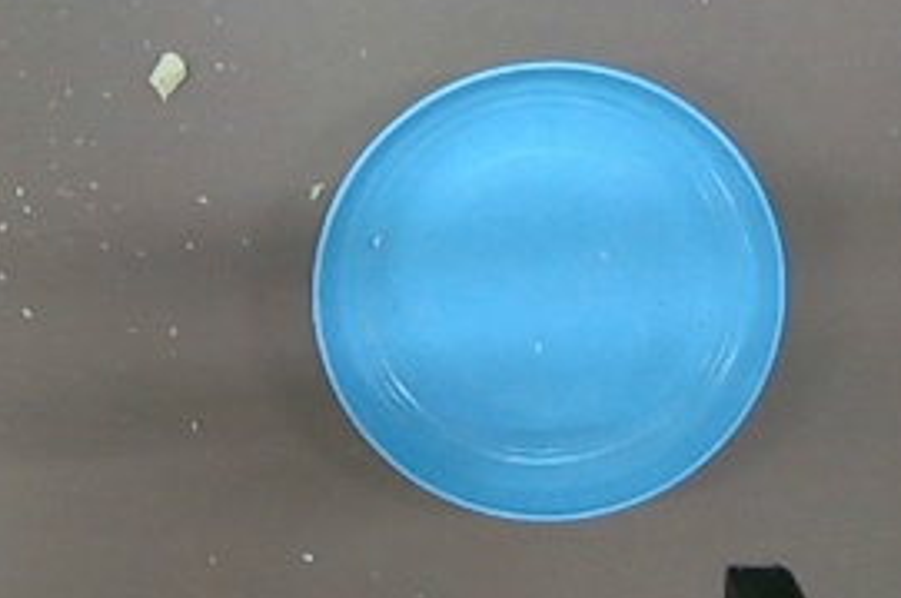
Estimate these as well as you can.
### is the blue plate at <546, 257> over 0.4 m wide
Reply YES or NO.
NO.

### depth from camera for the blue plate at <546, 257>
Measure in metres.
0.558 m.

